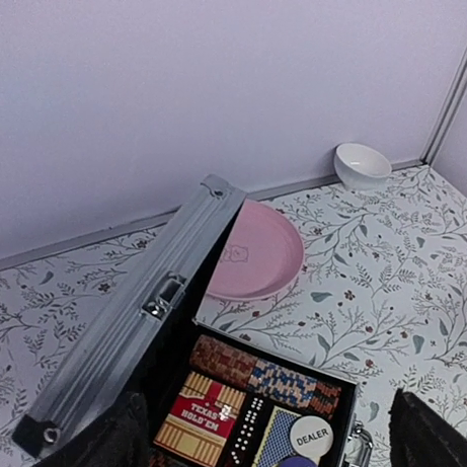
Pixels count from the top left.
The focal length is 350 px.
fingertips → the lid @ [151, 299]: 9.4 centimetres
